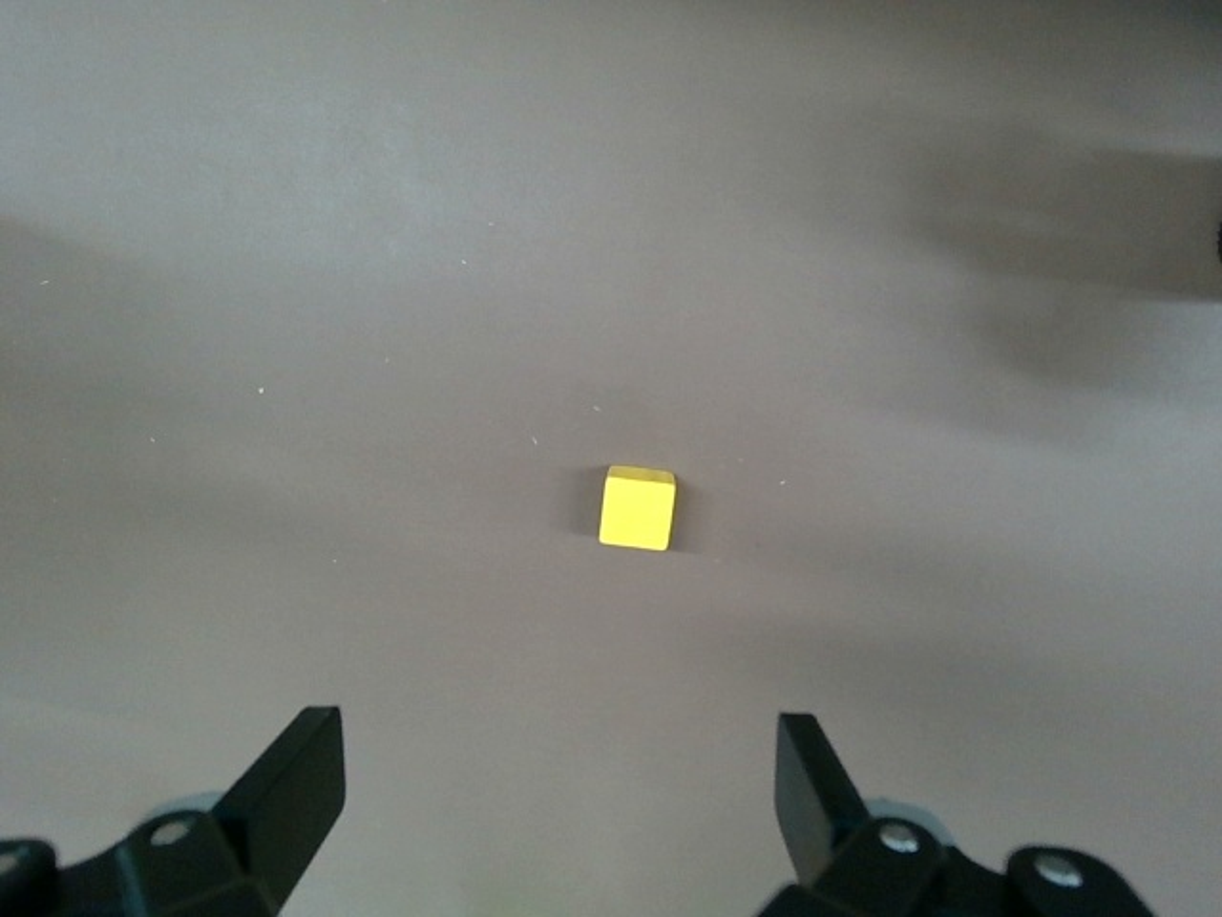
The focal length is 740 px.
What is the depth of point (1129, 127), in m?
0.504
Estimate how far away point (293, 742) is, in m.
0.133
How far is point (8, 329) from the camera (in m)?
0.579
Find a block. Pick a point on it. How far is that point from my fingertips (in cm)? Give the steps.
Where the fingertips would meet: at (567, 730), depth ~ 16.4 cm
Block: at (636, 509), depth ~ 52.6 cm
Forward = object depth - fingertip depth = 52.6 - 16.4 = 36.2 cm
Right of the fingertips ~ 2.6 cm
Down from the fingertips ~ -2.6 cm
Total distance = sqrt(forward**2 + right**2 + down**2) = sqrt(36.2**2 + 2.6**2 + (-2.6)**2) = 36.4 cm
